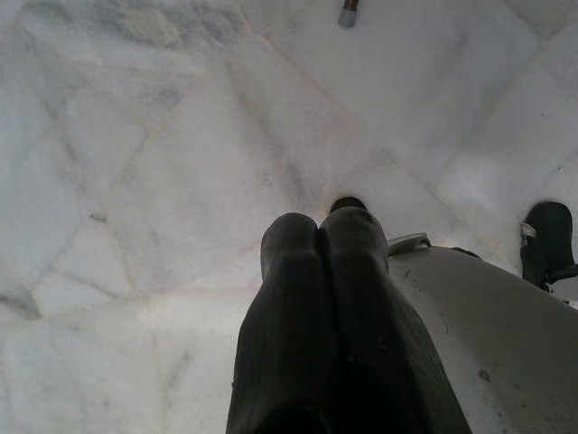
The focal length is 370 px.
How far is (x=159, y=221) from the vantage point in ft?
2.15

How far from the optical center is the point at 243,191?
2.081 feet

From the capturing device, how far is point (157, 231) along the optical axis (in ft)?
2.16

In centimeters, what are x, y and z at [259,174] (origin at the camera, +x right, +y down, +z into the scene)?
(-5.7, -7.1, 62.8)

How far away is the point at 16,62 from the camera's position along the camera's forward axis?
0.65 m

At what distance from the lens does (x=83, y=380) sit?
0.71 meters

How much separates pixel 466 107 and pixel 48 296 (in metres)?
0.81

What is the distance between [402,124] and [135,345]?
0.61m

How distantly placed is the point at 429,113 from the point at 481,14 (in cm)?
16.6

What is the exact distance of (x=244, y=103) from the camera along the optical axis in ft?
2.03

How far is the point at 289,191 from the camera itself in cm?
62.7

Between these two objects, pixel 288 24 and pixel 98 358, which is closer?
pixel 288 24

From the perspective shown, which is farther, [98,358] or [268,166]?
[98,358]

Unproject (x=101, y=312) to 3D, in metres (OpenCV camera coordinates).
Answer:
(-0.354, 0.175, 0.690)

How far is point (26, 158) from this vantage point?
0.67m

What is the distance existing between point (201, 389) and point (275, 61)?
0.59 metres

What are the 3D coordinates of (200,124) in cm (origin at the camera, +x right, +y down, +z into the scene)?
(-15.7, -15.6, 62.9)

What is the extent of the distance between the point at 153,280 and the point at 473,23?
26.69 inches

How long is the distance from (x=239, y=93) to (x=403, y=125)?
270mm

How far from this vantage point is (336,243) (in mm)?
78
